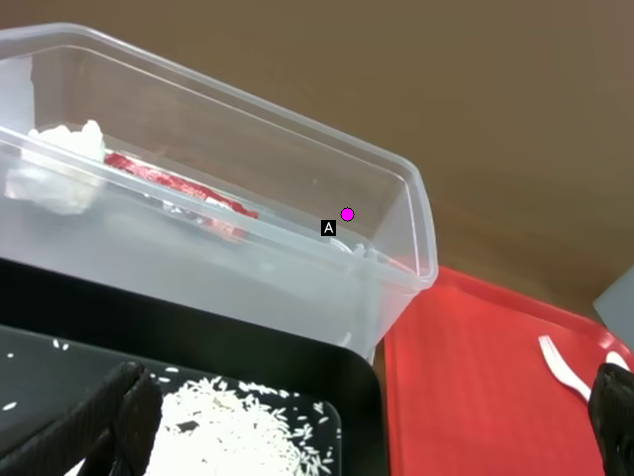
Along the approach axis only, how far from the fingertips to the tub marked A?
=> 326 mm
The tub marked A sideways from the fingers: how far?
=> 27 mm left
